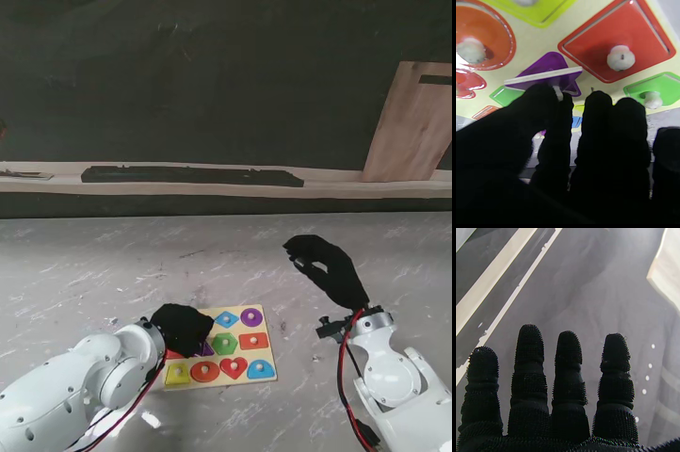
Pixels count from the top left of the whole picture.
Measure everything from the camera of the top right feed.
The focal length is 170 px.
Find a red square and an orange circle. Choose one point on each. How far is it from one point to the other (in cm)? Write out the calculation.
Red square: pixel (617, 46), depth ≈ 9.1 cm
Orange circle: pixel (467, 34), depth ≈ 9.2 cm
Difference across the image ≈ 8.2 cm
Depth difference = 9.2 − 9.1 = 0.1 cm
Total distance = √(difference across the image² + depth difference²) = √(8.2² + 0.1²) = 8.2 cm
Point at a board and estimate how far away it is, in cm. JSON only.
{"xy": [536, 40], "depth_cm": 9.4}
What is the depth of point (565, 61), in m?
0.11
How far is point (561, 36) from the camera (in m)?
0.09
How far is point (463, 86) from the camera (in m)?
0.14
